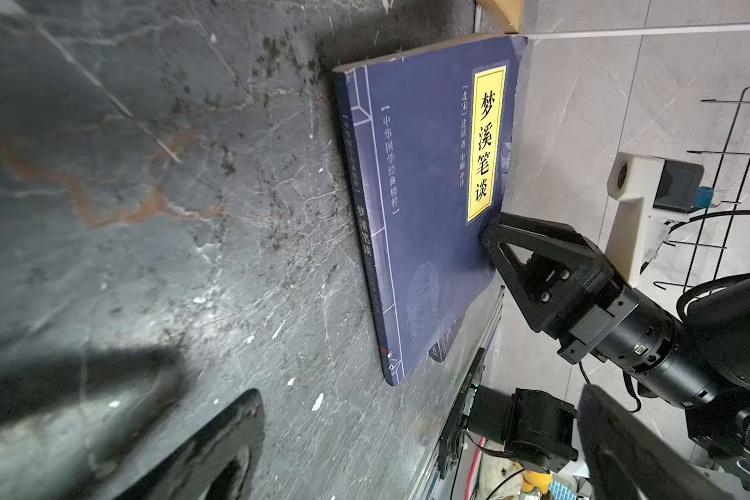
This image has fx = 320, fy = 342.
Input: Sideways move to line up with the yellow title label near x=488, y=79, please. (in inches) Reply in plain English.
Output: I need to move sideways to line up with the yellow title label near x=488, y=79, and the move is 1.6 in right.
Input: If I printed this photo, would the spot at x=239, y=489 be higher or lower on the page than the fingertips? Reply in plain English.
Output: The spot at x=239, y=489 is lower in the photo.
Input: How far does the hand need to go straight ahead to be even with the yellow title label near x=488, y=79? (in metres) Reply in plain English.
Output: The yellow title label near x=488, y=79 lies ahead of the gripper tips, along the gripper axis, by 0.140 m.
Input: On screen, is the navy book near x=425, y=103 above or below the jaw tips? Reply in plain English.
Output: In the image, the navy book near x=425, y=103 is above the jaw tips.
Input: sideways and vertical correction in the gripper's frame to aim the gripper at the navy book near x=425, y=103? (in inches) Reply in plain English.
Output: To line the gripper up with the navy book near x=425, y=103 in its own frame, it should move 0.1 in right and 2.7 in up.
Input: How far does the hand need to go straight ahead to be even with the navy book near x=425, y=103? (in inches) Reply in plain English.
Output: Along where the gripper points, the separation between its tips and the navy book near x=425, y=103 is 3.9 in.
